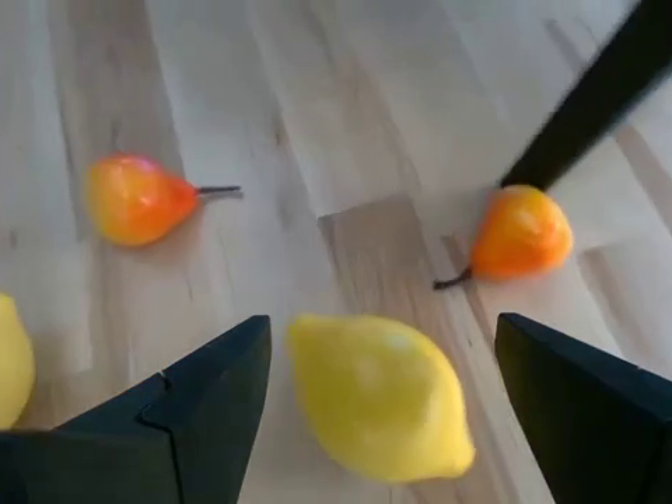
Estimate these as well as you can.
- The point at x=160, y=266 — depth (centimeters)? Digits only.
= 17.0
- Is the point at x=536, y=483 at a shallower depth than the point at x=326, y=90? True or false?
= true
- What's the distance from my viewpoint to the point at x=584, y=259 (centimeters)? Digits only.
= 17.3
